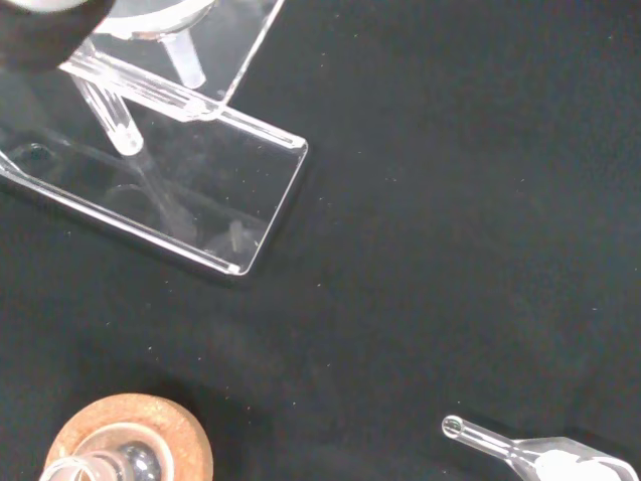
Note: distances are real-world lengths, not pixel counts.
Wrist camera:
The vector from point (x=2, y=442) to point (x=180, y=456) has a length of 10.3 cm.
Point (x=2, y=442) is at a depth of 32.8 cm.
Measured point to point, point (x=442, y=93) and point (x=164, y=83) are 24.5 cm apart.
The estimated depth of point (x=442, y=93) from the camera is 40.2 cm.
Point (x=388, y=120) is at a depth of 39.4 cm.
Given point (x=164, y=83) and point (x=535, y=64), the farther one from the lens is point (x=535, y=64).
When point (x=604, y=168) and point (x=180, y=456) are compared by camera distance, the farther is point (x=604, y=168).
